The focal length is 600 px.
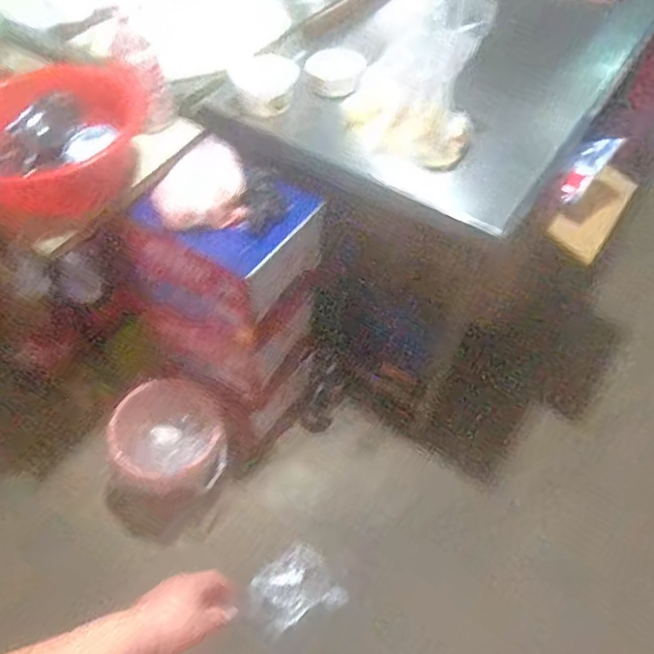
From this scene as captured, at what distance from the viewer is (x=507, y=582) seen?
57.46 inches

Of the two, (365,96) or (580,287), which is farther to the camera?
(580,287)

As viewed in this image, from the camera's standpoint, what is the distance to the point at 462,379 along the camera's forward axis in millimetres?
1579

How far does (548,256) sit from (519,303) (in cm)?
13.7

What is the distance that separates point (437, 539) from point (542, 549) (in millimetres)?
259

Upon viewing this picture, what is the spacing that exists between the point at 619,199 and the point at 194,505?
3.778ft

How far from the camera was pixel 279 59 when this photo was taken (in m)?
1.138

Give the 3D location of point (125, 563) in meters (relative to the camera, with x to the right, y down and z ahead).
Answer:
(-0.448, 0.524, 1.326)

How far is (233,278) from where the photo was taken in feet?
3.584

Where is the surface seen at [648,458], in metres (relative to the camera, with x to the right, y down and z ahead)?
(0.804, 0.327, 1.550)

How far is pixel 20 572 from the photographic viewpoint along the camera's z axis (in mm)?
1202

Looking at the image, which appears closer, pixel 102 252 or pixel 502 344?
pixel 102 252

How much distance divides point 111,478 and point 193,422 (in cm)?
21.0

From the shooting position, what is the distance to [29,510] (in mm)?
1211

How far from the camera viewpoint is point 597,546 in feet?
4.962

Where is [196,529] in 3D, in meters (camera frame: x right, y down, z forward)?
(-0.304, 0.471, 1.396)

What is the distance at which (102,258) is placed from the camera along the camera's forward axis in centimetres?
107.0

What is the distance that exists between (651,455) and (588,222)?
68.9cm

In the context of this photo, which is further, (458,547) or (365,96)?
(458,547)

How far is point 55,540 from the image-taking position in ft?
4.047

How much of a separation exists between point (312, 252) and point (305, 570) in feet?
2.378
